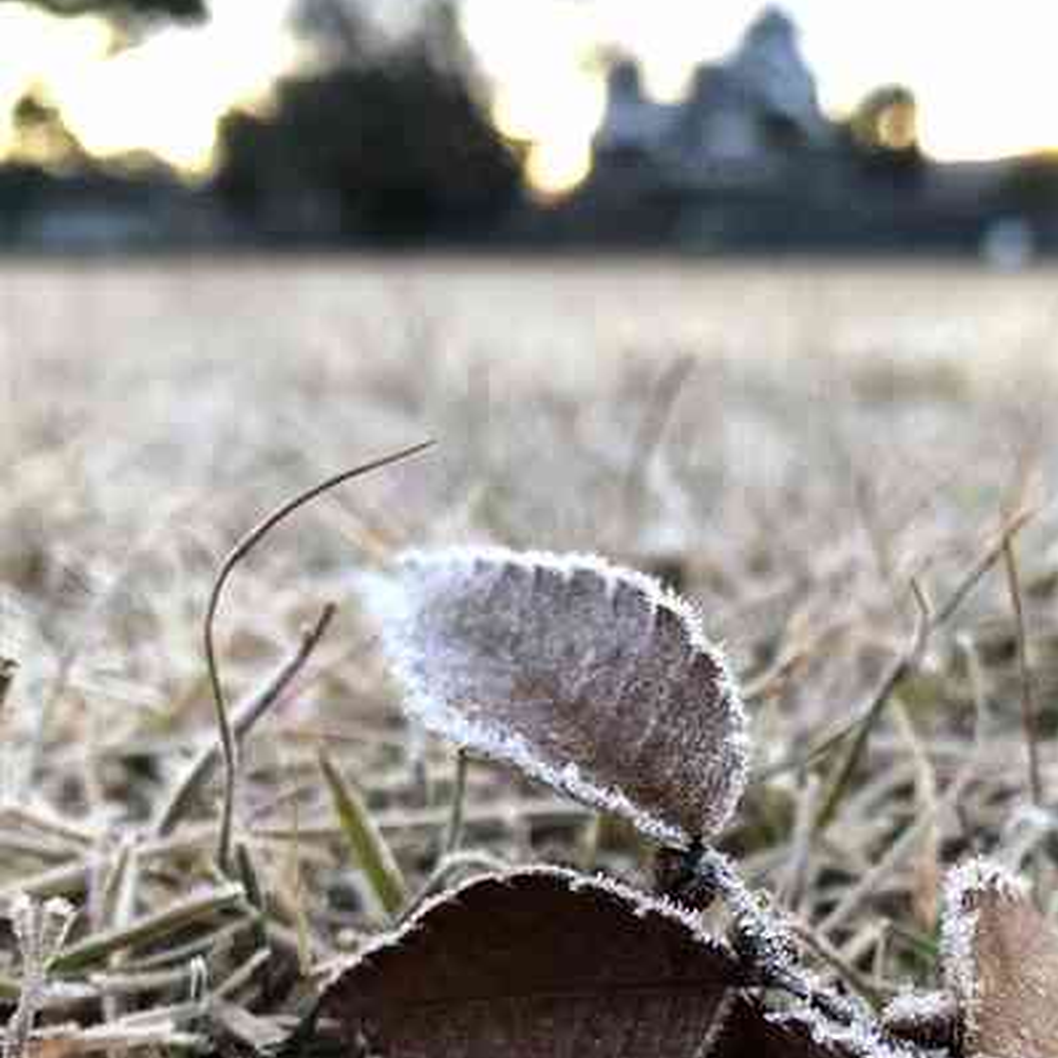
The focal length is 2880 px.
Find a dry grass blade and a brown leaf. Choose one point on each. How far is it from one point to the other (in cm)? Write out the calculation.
Dry grass blade: at (213, 610), depth ≈ 21.7 cm
Brown leaf: at (543, 1000), depth ≈ 20.3 cm
Difference in the image plane ≈ 3.9 cm
Depth difference = 21.7 - 20.3 = 1.4 cm
Total distance = sqrt(difference in the image plane^2 + depth difference^2) = sqrt(3.9^2 + 1.4^2) = 4.1 cm
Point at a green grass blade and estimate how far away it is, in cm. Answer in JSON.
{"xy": [365, 841], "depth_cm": 23.7}
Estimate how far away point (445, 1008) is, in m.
0.205
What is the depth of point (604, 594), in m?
0.218
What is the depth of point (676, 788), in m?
0.211
